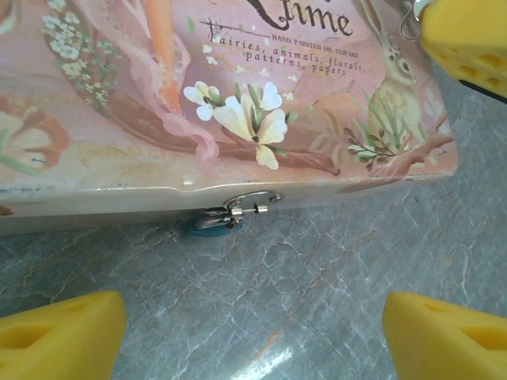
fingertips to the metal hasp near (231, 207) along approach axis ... 1.3 in
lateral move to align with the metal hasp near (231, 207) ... left 0.3 in
